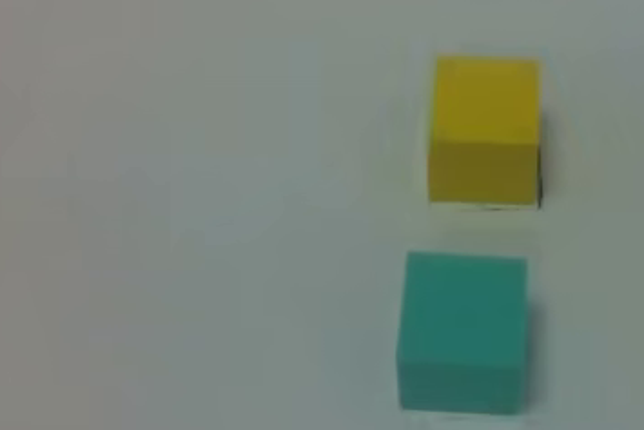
In the wrist camera's frame, what's the left/right, up/down and forward/back translation from the teal-green cube at (463, 332) to the yellow cube at (483, 129)? Give it in inches. -> Right by 0.3 inches, up by 2.7 inches, forward by 1.8 inches.
Is the teal-green cube at (463, 332) narrow enough for the jaws at an opening of 0.7 inches? (Y/N) -> N.
